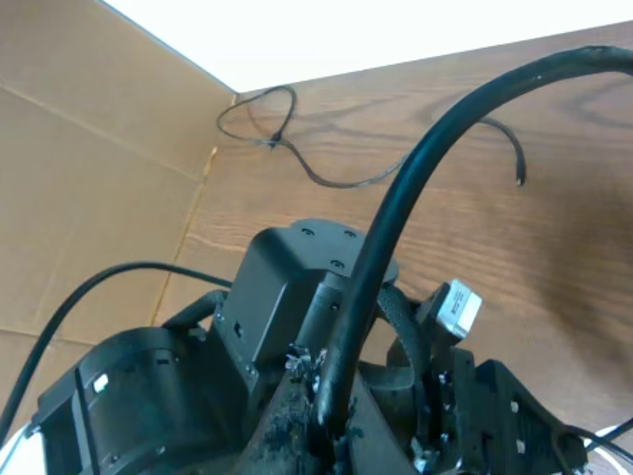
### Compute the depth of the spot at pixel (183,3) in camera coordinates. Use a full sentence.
Looking through the camera, the spot at pixel (183,3) is about 77.8 cm away.

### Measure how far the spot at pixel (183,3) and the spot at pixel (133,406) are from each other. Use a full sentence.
The vector from the spot at pixel (183,3) to the spot at pixel (133,406) has a length of 76.0 cm.

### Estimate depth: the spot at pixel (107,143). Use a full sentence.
The spot at pixel (107,143) is at a depth of 87.7 cm.

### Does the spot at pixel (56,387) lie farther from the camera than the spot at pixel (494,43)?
no

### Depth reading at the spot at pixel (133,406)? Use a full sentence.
The spot at pixel (133,406) lies at roughly 19.5 cm from the camera.

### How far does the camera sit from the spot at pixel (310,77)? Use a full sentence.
The spot at pixel (310,77) lies at roughly 88.6 cm from the camera.

